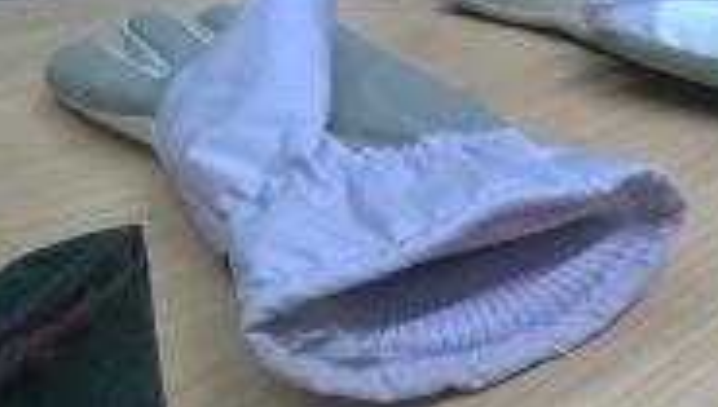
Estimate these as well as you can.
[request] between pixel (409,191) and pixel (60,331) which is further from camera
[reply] pixel (409,191)
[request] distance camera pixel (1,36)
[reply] 43 cm
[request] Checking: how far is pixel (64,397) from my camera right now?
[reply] 7 cm
